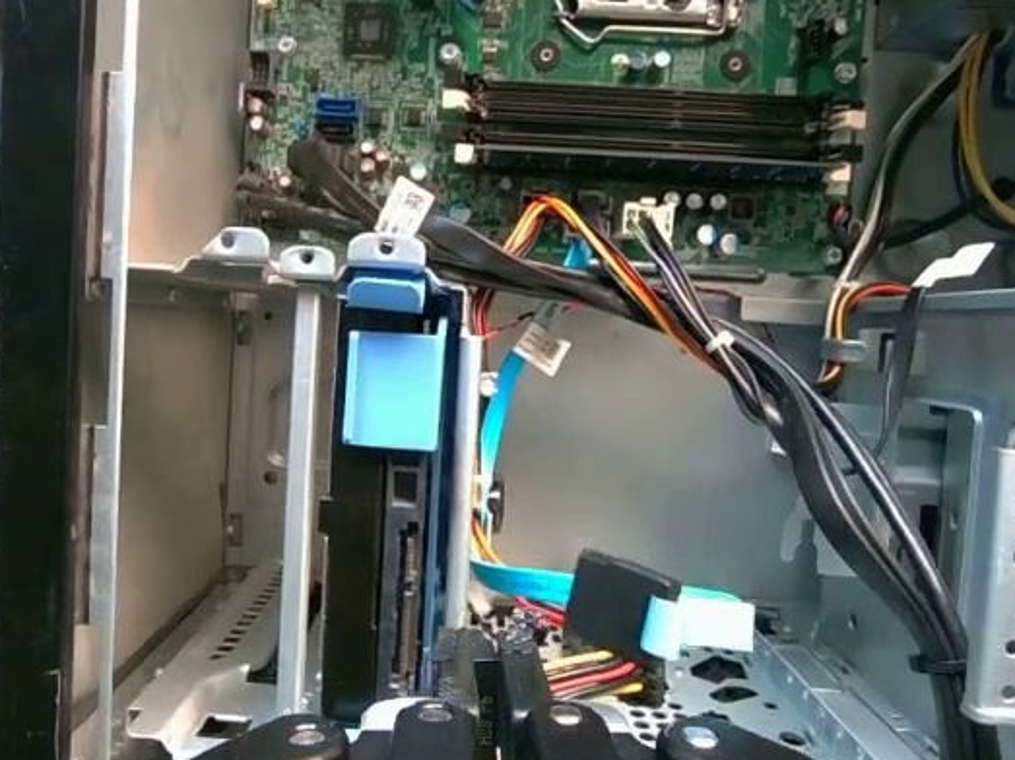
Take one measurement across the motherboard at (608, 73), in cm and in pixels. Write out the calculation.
True span ≈ 24.3 cm
Edges: (251, 57), (859, 85)
Span in pixels = √((859 - 251)² + (85 - 57)²) = 609 px
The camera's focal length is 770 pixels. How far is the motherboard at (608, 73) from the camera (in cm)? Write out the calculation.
Distance from the camera = focal length × true span / span in pixels = 770 × 24.3 / 609 = 30.7 cm
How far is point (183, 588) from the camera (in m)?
0.269
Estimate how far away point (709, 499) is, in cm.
33.2
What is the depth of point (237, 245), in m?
0.173
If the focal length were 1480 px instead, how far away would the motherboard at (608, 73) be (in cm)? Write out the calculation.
Distance from the camera = focal length × true span / span in pixels = 1480 × 24.3 / 609 = 59.1 cm
